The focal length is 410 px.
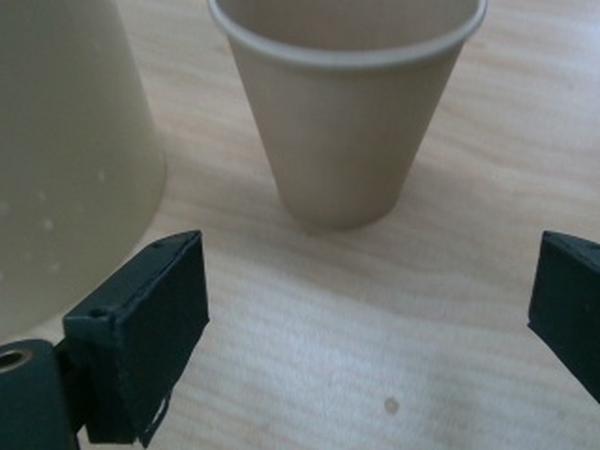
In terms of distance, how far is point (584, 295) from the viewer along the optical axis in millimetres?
74

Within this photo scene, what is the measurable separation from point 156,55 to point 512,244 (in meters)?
0.207

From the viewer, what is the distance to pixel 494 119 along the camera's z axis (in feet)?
0.630

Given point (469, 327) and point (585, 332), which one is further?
point (469, 327)

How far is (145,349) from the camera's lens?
7.2 cm

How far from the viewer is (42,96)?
0.342 feet

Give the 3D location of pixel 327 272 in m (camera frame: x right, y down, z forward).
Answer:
(0.010, 0.018, 0.149)

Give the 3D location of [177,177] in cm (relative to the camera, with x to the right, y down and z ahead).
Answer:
(-5.2, -2.1, 17.9)

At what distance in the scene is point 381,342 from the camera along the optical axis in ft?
0.439

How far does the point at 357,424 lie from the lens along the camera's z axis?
0.121m

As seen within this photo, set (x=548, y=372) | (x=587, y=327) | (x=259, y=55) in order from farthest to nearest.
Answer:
(x=548, y=372), (x=259, y=55), (x=587, y=327)

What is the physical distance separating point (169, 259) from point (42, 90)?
2.30 inches

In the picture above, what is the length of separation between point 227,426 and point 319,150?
0.284 ft

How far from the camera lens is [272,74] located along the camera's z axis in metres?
0.099

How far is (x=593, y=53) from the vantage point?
0.719 ft

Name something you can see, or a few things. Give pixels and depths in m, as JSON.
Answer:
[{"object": "small paper cup", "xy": [349, 104], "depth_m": 0.100}, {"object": "bucket", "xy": [29, 160], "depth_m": 0.108}]

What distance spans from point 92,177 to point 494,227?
14.4 cm

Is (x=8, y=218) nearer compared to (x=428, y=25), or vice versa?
(x=8, y=218)
